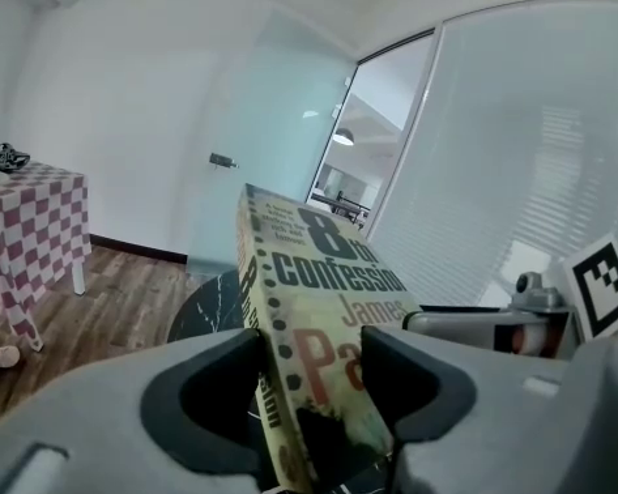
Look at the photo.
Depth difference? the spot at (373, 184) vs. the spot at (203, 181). ~1.29 metres
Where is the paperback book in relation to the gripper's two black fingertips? The paperback book is between the gripper's two black fingertips.
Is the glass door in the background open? Yes, the glass door is open.
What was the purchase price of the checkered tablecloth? The price of the tablecloth cannot be determined from the photo.
